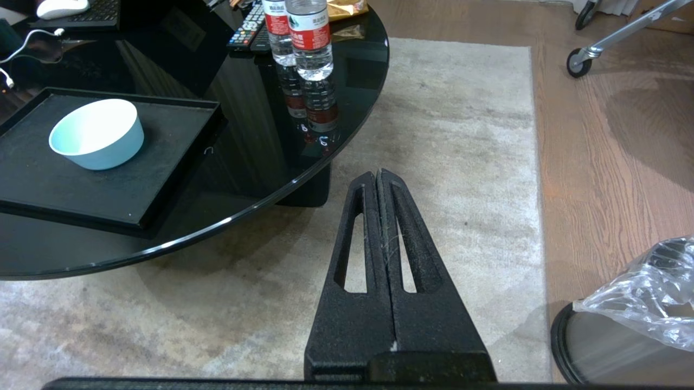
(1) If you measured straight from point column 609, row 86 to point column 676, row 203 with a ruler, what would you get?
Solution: approx. 19.4 inches
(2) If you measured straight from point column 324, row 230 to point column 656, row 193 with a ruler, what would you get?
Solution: approx. 36.1 inches
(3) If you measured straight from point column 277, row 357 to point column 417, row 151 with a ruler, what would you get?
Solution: approx. 27.4 inches
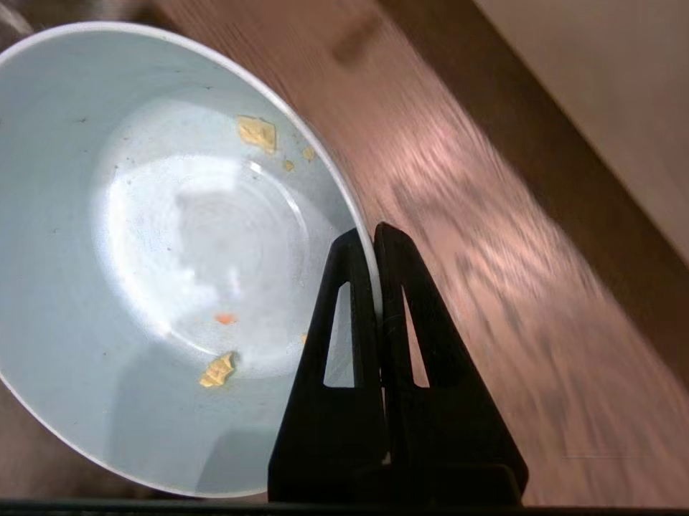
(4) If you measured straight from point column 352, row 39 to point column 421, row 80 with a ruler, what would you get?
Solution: approx. 4.4 inches
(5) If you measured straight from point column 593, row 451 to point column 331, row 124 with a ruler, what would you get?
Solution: approx. 20.5 inches
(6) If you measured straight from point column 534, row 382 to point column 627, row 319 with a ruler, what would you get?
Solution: approx. 5.2 inches
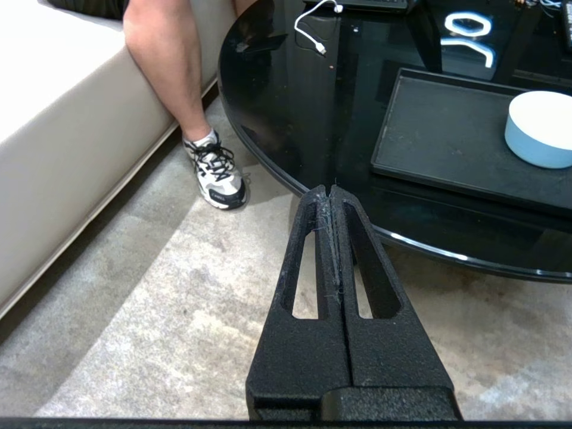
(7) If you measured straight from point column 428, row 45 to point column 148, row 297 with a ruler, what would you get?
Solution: approx. 31.4 inches
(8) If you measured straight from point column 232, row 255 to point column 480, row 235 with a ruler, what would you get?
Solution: approx. 25.3 inches
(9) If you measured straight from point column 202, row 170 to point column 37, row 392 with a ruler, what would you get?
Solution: approx. 23.6 inches
